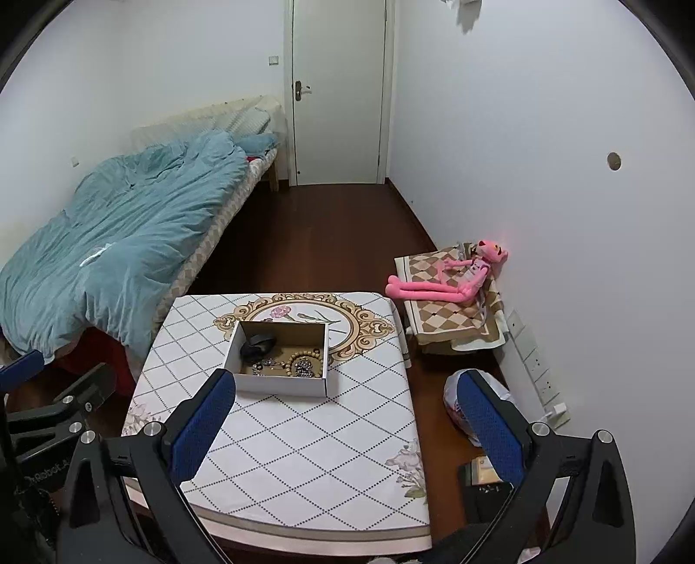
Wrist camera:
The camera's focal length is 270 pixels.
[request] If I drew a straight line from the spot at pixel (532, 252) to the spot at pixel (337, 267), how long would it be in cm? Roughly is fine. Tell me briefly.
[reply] Somewhere around 101cm.
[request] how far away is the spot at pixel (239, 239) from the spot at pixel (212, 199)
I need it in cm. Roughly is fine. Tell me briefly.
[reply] I get 82cm.
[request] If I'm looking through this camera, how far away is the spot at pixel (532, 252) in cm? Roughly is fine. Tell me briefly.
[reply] Depth: 70cm.
